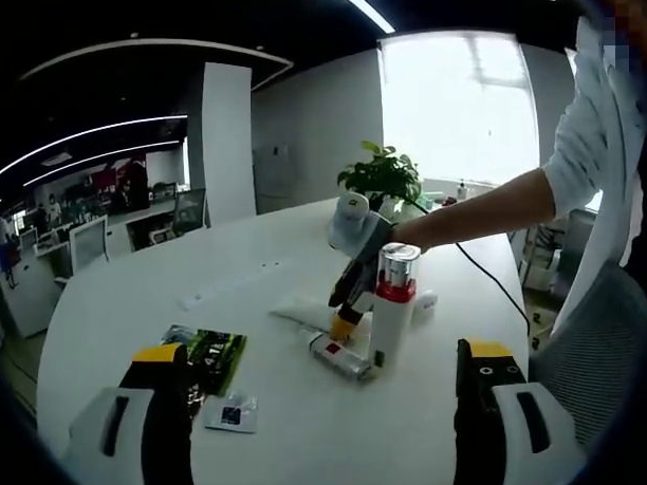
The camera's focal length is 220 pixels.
[request] which is nearer, the spot at (x=241, y=243) or the spot at (x=345, y=340)
[reply] The spot at (x=345, y=340)
[request] Does the spot at (x=262, y=219) lie farther from the camera than the spot at (x=145, y=311)?
[reply] Yes
[request] Say whether the spot at (x=413, y=359) sits closer to the lens than the spot at (x=296, y=202) does.
[reply] Yes
[request] How far away does the spot at (x=345, y=252) sit from the point where this was shot? (Unit: centimetres)
[reply] About 28.5 cm
[request] So how far is the spot at (x=262, y=219) from the spot at (x=145, y=311)? (Unit: centimetres)
[reply] About 77.5 cm
